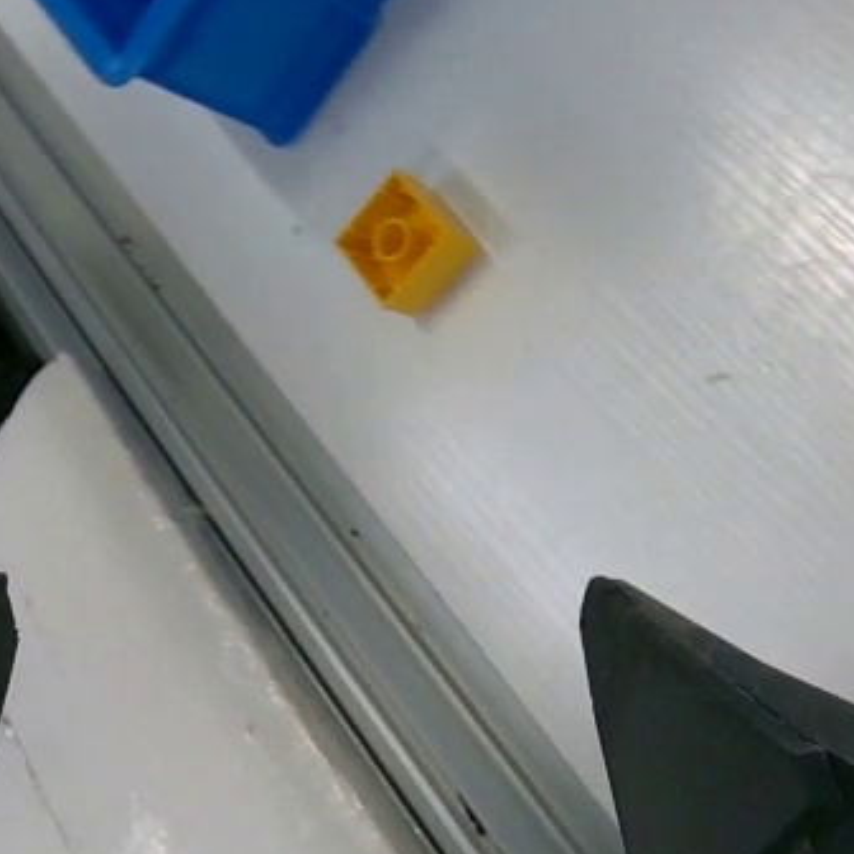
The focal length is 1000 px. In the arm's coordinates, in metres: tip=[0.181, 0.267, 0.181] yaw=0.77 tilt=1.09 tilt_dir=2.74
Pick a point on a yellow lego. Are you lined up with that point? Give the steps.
Yellow lego: at (407, 245)
Where the gripper would land, going straight down: (665, 580)
Offset right in the picture ≈ -0.068 m
Offset up in the picture ≈ 0.102 m
Picture right, in the arm's axes = (cos(yaw), sin(yaw)) = (cos(0.77), sin(0.77)) = (0.718, 0.696)
Picture up, in the arm's axes = (-sin(yaw), cos(yaw)) = (-0.696, 0.718)
Move = offset right × picture right + offset up × picture up = -0.068 × (0.718, 0.696) + 0.102 × (-0.696, 0.718) = (-0.120, 0.026) m
New position = tip + move = (0.181, 0.267) + (-0.120, 0.026) = (0.061, 0.293) m
Distance to move = √((-0.120)² + 0.026²) = 0.123 m
Lined up (within 0.02 m)? 0.123 ≥ 0.02, so no
